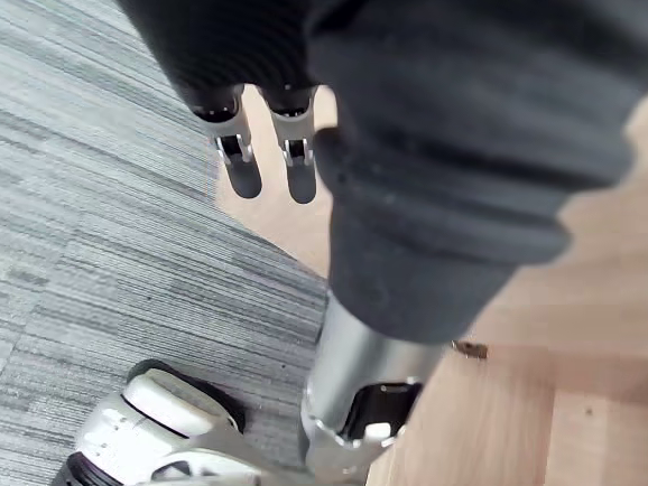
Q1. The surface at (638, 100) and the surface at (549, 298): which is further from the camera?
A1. The surface at (549, 298) is farther.

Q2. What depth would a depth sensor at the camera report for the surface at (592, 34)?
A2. Its depth is about 35 millimeters.

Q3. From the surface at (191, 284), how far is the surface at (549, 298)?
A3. About 513 millimeters, straight-line.

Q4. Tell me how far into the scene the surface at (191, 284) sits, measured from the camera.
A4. Looks like 582 millimeters.

